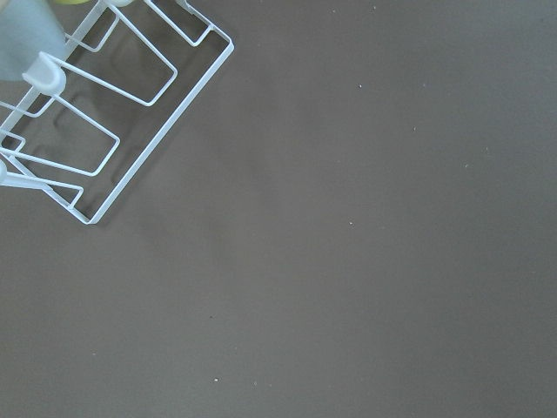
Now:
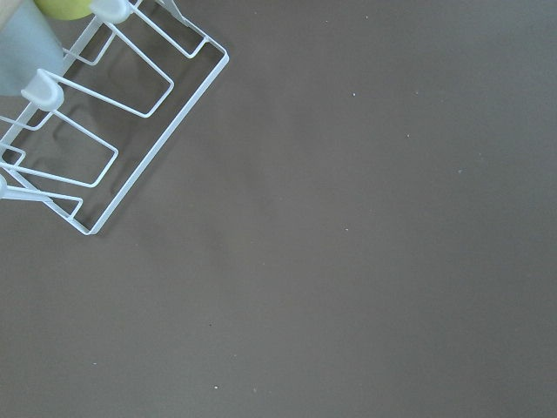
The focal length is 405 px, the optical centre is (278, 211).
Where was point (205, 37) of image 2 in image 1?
[210, 24]
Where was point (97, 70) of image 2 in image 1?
[100, 57]
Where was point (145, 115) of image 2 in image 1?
[148, 103]
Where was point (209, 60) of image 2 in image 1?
[213, 48]
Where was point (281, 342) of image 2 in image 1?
[282, 336]
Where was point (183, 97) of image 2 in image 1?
[186, 85]
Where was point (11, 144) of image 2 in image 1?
[11, 130]
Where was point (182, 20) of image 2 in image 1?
[186, 7]
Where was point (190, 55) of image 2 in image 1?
[194, 43]
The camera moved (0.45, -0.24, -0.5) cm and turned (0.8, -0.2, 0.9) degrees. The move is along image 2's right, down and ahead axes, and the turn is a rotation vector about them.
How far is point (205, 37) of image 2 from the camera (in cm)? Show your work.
In image 1: (210, 24)
Lens distortion: small
Without the rotation = (210, 24) rotated by (-0.8, 0.2, -0.9) degrees = (209, 32)
Shift in y = 32 - 37 = -5 px, too small to triangulate
Depth by eye ~ 39.6 cm
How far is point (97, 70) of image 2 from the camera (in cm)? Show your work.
In image 1: (100, 57)
Lens distortion: small
Without the rotation = (100, 57) rotated by (-0.8, 0.2, -0.9) degrees = (100, 66)
Shift in y = 66 - 70 = -4 px, too small to triangulate
Depth by eye ~ 40.9 cm
